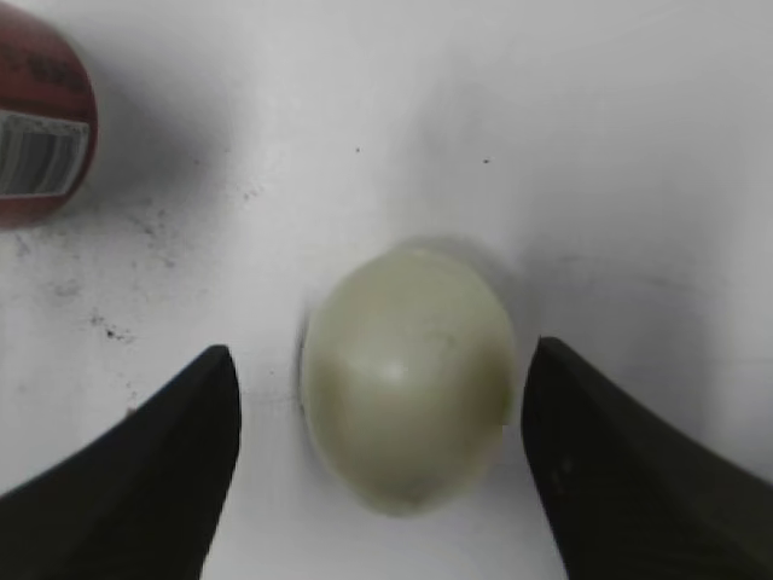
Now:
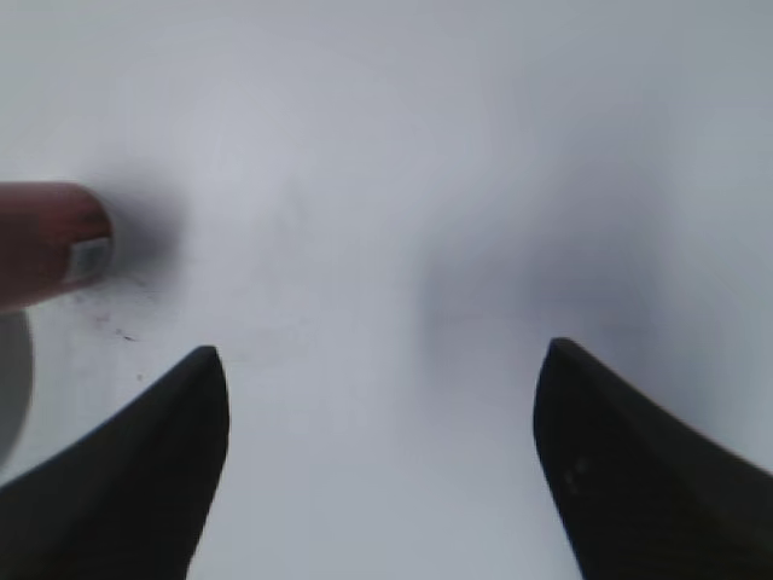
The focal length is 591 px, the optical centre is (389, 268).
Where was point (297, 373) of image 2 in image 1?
hidden
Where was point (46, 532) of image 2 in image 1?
on the gripper
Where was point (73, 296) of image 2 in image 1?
[12, 239]
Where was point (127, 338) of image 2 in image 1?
[111, 334]
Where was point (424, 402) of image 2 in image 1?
hidden
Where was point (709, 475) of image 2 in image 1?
on the gripper
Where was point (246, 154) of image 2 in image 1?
out of view
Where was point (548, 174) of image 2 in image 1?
out of view
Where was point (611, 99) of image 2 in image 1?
out of view
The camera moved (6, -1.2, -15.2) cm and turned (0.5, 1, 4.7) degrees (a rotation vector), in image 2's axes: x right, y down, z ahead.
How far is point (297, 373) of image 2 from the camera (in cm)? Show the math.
In image 1: hidden, so can't triangulate
Depth by eye ≈ 32.1 cm
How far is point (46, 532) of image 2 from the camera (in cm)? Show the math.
In image 1: it moves with the camera, so can't triangulate
Depth by eye ≈ 6.2 cm
